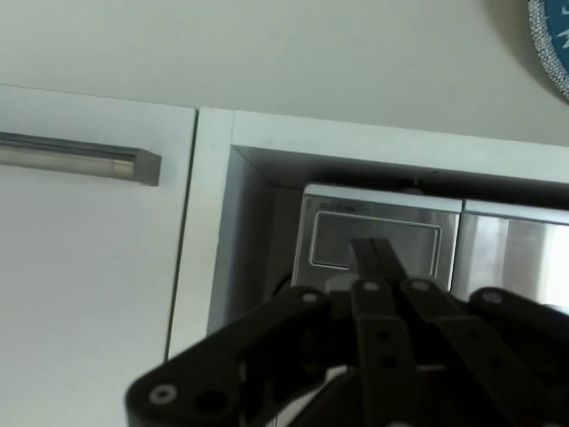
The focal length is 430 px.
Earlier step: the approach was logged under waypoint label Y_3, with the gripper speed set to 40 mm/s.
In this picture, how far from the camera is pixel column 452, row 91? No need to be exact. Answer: 59 centimeters.
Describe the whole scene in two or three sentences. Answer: A black gripper reaches in from the bottom of the view toward an opening in white cabinetry, where shiny silver metal units sit side by side. To the left is a closed white panel with a metal bar handle. Part of a round blue item with a pale beaded-looking edge shows at the top right, on a plain pale surface.
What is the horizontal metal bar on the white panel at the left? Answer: It is a handle.
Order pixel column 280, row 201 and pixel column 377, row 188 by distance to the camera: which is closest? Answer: Pixel column 377, row 188.
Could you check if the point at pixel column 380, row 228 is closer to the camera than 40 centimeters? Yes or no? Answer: Yes.
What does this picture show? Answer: It shows a robot gripper in front of a white cabinet with silver metal units set inside an opening.
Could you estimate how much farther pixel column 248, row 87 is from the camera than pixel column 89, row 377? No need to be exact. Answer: 36 centimeters.
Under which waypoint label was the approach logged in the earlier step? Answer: The approach was logged under waypoint label Y_3.
